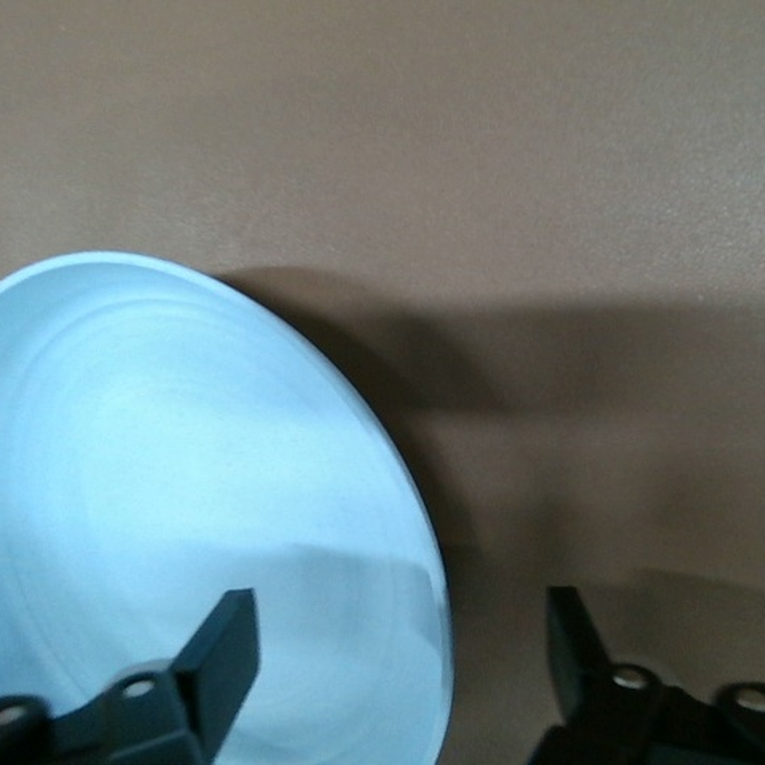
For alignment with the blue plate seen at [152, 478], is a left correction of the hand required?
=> Yes
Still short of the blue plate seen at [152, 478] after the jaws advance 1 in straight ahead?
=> Yes
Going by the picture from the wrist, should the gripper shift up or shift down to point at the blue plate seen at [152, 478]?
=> Up
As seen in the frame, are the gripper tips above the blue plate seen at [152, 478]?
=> No
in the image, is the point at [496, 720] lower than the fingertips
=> Yes
